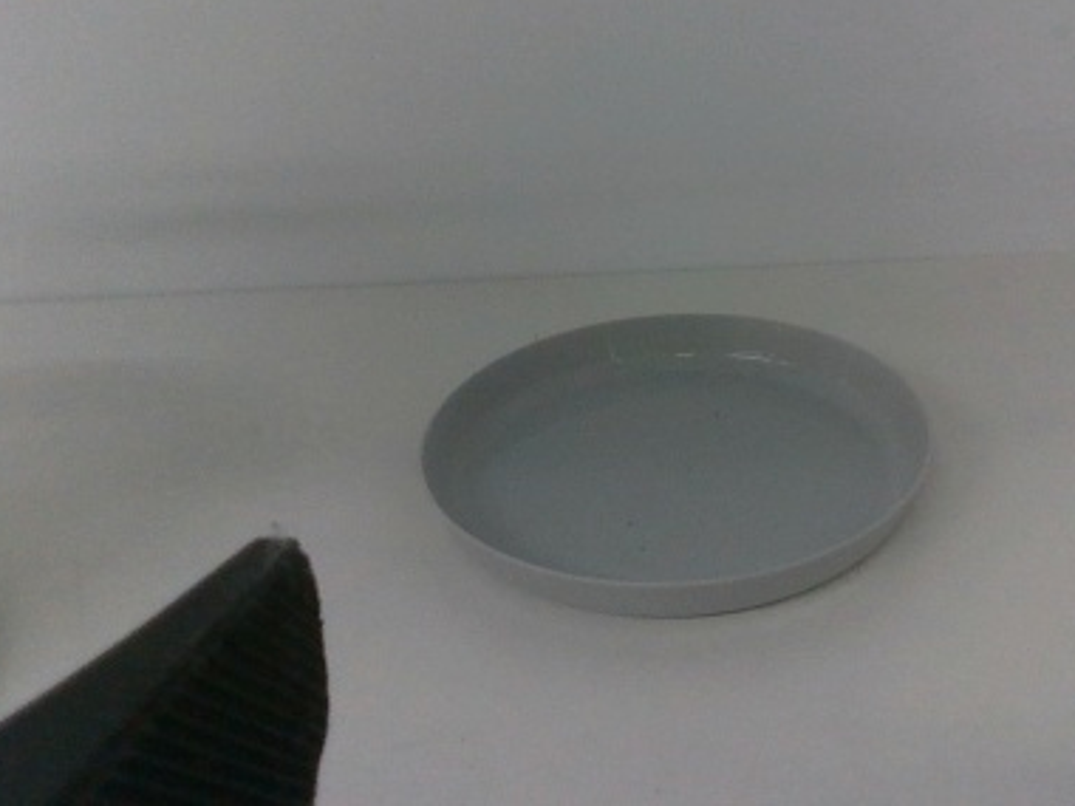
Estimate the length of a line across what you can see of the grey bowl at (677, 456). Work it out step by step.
True size ≈ 18.3 cm
Edge pixels: (425, 465), (926, 465)
Size in the image = 926 - 425 = 501 px
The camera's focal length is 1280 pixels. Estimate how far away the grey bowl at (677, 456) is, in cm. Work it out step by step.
Depth = focal length × true size / size in the image = 1280 × 18.3 / 501 = 46.8 cm
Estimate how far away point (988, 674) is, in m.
0.384
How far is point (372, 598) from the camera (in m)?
0.427
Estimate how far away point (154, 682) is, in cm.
8.8
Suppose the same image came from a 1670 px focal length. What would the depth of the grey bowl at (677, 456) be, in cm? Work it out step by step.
Depth = focal length × true size / size in the image = 1670 × 18.3 / 501 = 61.0 cm
